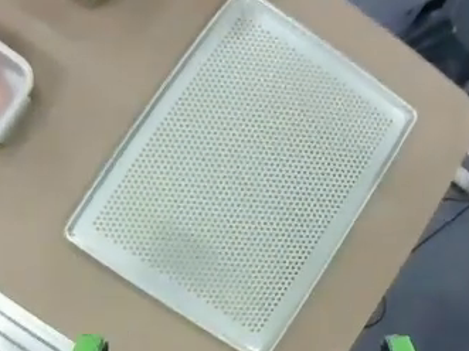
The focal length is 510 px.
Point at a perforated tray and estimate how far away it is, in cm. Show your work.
Pixel: (233, 190)
Opposite edges: (160, 300), (331, 48)
Size in the image = √((331 - 160)² + (300 - 48)²) = 305 px
Real size ≈ 40.8 cm
Depth = focal length · real size / size in the image = 510 · 40.8 / 305 = 68.2 cm
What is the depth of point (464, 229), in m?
1.661
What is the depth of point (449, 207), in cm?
165.9
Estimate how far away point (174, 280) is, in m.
0.641
